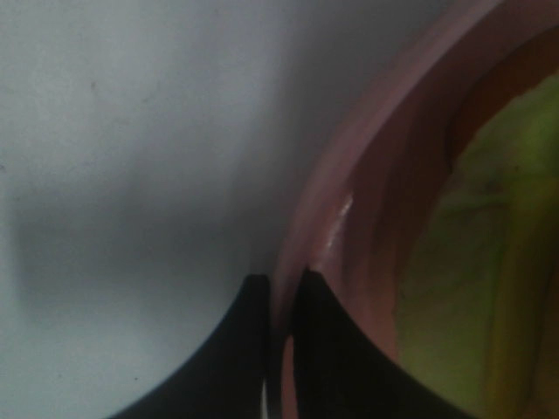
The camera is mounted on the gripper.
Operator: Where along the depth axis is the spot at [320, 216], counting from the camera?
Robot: 12.1 cm or so.
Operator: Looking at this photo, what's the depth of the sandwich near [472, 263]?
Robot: 11.9 cm, roughly.
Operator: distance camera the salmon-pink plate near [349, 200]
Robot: 12.0 cm from the camera.
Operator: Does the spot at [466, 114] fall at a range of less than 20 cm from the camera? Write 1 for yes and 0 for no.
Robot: 1
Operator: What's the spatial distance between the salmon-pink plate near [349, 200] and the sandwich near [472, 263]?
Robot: I get 3.7 cm.
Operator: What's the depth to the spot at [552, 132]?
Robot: That's 10.5 cm.
